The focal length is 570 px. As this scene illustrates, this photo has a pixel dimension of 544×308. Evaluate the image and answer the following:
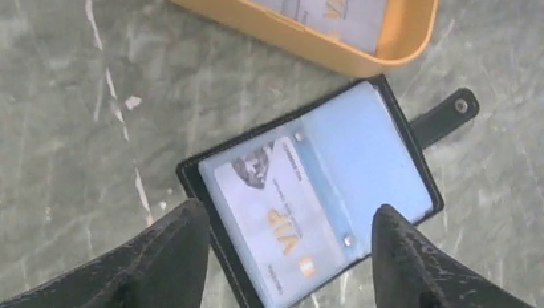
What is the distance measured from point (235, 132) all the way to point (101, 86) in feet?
0.263

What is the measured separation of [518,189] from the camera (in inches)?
16.64

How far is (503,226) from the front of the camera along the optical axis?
0.411m

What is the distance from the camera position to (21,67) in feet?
1.019

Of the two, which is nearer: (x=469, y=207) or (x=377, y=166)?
(x=377, y=166)

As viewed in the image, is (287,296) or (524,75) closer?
(287,296)

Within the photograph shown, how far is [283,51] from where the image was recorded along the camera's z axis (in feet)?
1.207

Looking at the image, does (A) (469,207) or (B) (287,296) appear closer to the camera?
(B) (287,296)

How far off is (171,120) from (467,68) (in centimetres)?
22.7

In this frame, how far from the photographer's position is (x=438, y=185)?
0.396 m

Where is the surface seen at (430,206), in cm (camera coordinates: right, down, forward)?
(10.8, 3.5, 38.2)

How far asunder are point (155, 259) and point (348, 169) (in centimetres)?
26.8

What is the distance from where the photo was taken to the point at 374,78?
1.263 feet

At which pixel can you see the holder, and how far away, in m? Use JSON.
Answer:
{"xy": [317, 195], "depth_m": 0.350}

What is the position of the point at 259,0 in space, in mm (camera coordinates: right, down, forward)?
(-7, -90, 335)

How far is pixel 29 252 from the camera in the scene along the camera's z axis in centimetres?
29.9

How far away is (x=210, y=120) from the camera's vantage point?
1.126 ft

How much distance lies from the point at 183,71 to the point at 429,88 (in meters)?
0.178
